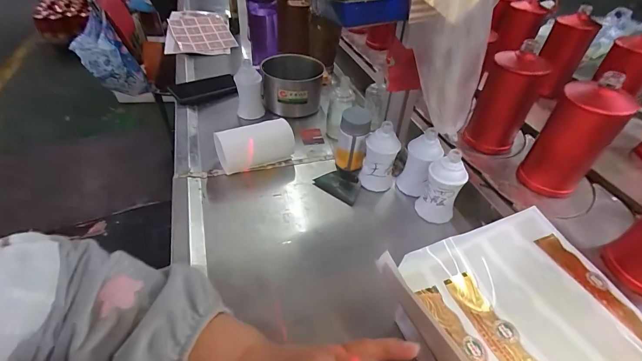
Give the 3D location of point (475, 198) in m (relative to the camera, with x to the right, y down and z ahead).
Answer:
(0.269, 0.031, 0.564)

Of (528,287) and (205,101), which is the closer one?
(528,287)

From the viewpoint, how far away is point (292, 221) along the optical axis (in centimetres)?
50.4

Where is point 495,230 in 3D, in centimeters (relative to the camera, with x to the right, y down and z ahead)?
(22.7, 6.5, 42.1)

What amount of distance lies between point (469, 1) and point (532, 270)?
32.4 centimetres

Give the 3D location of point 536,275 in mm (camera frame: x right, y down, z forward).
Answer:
(252, 112, 380)

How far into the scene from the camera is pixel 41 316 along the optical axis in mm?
248

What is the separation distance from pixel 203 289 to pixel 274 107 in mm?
499

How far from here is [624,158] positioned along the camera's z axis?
0.638 meters

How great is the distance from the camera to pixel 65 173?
64.41 inches

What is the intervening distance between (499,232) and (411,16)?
29.9cm

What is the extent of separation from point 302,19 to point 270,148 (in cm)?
49.3

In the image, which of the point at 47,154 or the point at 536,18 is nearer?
the point at 536,18

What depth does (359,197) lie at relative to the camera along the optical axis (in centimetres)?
58.2

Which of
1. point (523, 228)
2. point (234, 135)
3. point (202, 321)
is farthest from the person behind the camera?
point (234, 135)

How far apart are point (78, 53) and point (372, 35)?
0.973m

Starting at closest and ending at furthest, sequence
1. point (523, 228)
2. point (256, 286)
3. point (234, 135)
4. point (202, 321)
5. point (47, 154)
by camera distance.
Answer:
point (202, 321), point (523, 228), point (234, 135), point (256, 286), point (47, 154)

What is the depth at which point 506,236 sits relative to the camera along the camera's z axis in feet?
1.362

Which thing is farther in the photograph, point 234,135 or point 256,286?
point 256,286

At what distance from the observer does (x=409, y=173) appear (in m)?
0.551

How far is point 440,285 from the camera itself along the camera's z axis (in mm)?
363

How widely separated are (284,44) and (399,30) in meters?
0.656

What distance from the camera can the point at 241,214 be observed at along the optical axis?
0.504m
